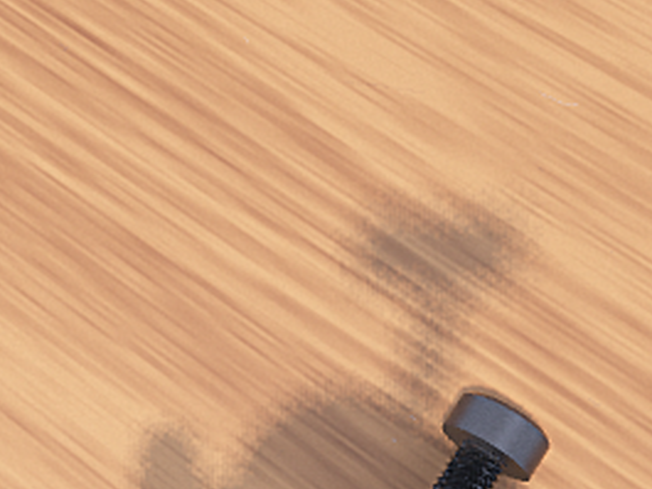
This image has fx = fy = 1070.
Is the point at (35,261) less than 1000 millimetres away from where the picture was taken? Yes.
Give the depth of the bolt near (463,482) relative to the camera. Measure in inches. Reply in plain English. Relative to the camera, the bolt near (463,482) sits at a depth of 15.6 inches.
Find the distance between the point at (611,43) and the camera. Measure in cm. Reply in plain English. The camera sees the point at (611,43) at a depth of 48.9 centimetres.
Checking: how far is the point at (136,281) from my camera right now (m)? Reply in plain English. The depth of the point at (136,281) is 0.454 metres.
